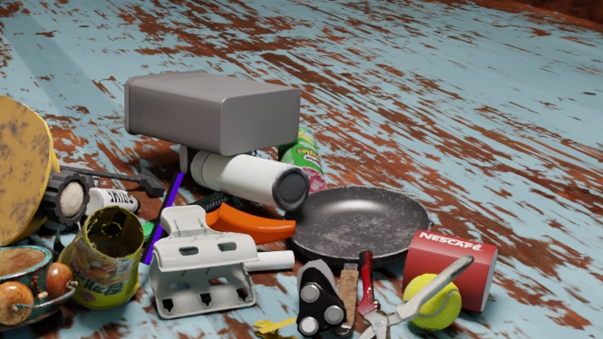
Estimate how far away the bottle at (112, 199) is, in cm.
119.1
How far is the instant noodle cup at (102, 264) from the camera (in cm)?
95.9
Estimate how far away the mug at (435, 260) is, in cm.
103.5
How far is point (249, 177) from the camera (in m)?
1.216
